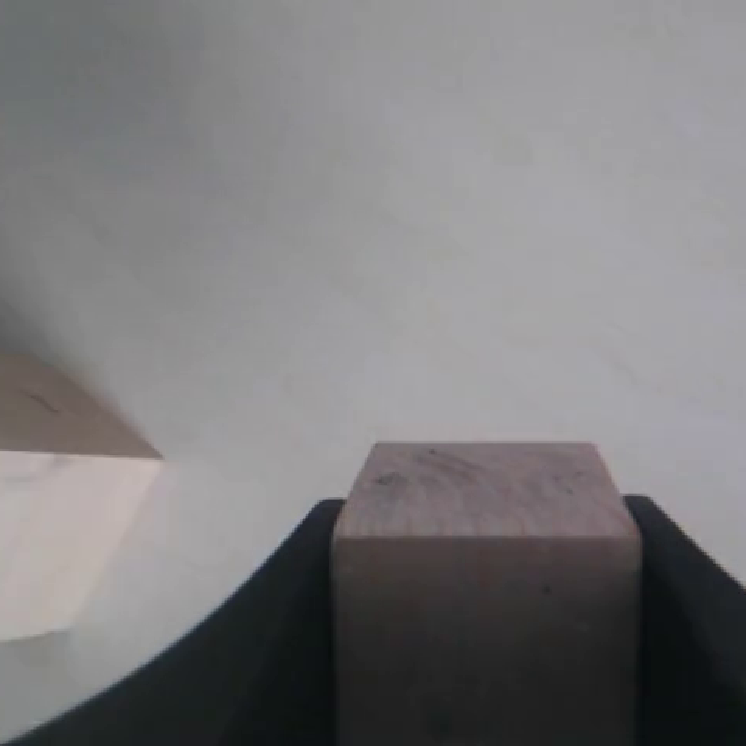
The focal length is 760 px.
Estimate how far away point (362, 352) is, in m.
0.295
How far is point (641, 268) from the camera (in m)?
0.265
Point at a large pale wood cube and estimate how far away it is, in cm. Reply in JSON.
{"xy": [67, 473], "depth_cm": 28.1}
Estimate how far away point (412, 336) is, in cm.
28.9
